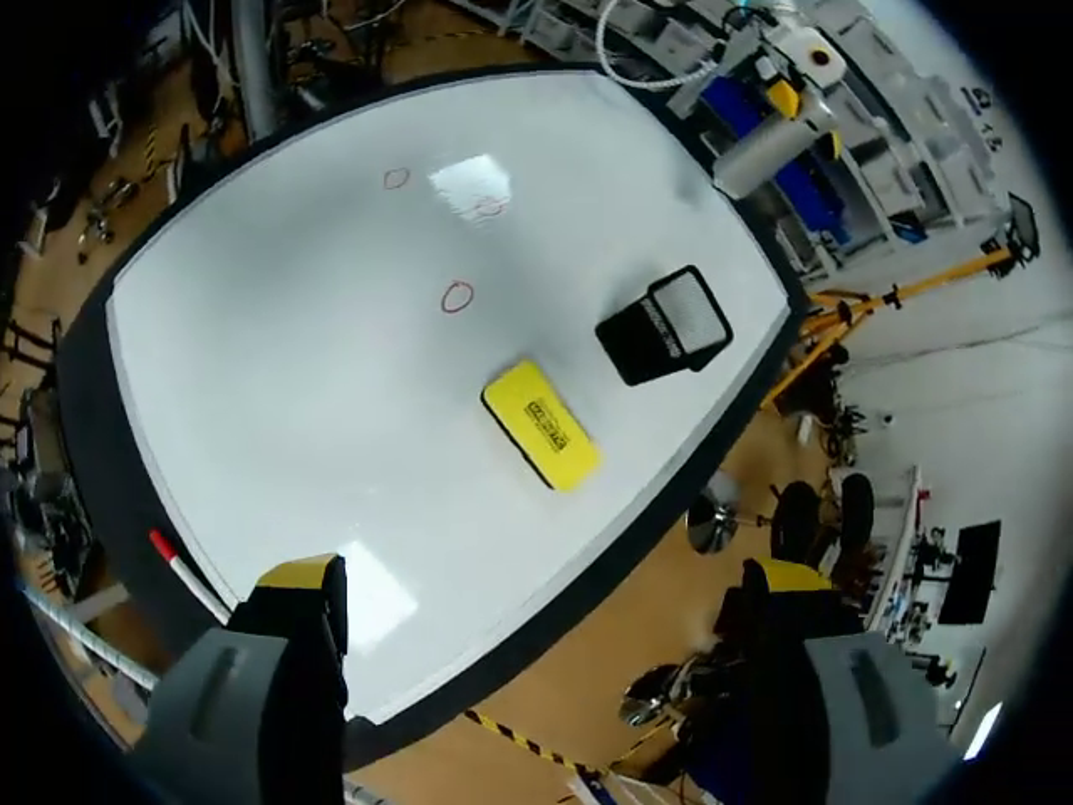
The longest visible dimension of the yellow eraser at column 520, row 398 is 0.107 m.
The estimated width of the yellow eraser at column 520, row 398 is 0.053 m.
